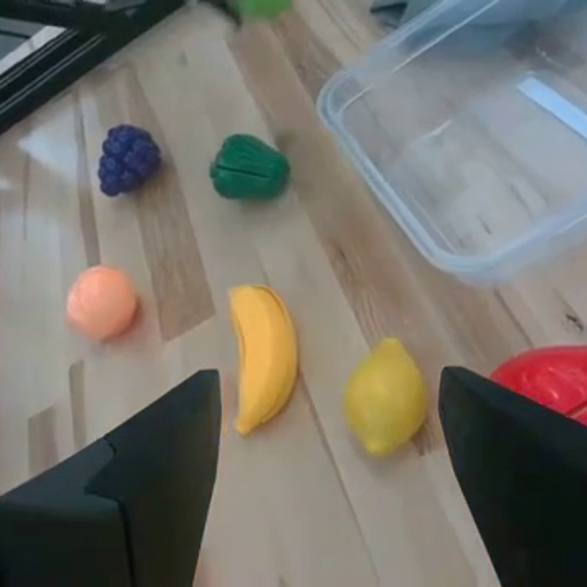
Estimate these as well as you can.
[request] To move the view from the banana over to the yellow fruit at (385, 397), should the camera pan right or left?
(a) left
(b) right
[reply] b
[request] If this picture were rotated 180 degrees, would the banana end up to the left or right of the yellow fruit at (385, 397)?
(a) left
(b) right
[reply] b
